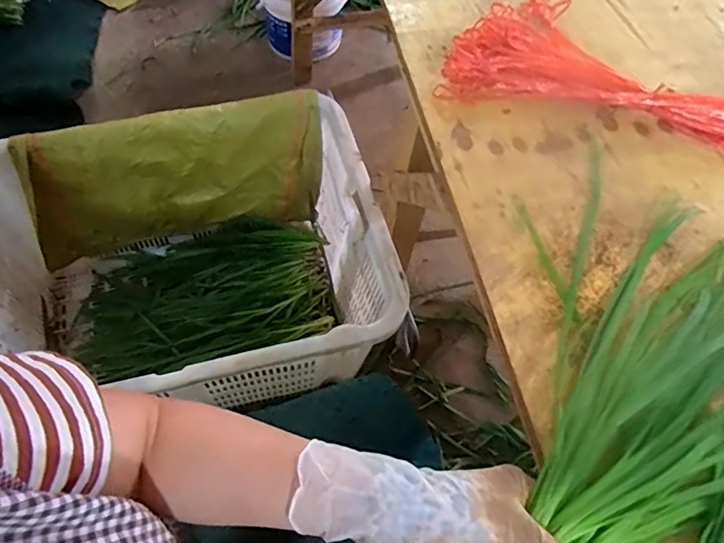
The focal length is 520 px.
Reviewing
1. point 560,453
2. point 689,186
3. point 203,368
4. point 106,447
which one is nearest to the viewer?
point 106,447

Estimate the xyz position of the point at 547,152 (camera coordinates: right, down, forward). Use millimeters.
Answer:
(187, -121, 551)

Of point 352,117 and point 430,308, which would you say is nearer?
point 430,308

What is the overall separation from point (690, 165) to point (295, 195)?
71.6 centimetres

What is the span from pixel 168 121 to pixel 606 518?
0.811 meters

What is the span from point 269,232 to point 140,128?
0.363 meters

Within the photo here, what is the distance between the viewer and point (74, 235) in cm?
100.0

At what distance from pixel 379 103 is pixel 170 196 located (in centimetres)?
65.0

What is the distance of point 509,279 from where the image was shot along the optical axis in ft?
1.557

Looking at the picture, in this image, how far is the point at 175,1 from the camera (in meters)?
1.618

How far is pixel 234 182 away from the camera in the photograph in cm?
102.0

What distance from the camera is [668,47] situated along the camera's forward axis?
65.0 cm

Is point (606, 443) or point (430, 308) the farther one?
point (430, 308)

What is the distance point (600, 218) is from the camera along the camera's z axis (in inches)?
20.34

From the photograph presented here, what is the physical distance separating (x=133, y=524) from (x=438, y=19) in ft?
2.000

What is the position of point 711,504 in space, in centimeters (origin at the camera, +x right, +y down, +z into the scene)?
(24.1, 16.3, 38.7)

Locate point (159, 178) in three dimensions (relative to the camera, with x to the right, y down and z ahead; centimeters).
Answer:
(-38.3, -17.5, 95.5)

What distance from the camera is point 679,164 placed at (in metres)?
0.556

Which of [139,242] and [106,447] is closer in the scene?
[106,447]

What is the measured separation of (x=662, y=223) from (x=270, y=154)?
0.668 m

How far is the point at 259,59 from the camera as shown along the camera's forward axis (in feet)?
4.745

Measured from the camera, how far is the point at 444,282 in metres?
1.174

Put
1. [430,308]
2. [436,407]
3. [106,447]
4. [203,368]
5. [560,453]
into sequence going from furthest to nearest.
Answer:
[430,308], [436,407], [203,368], [560,453], [106,447]
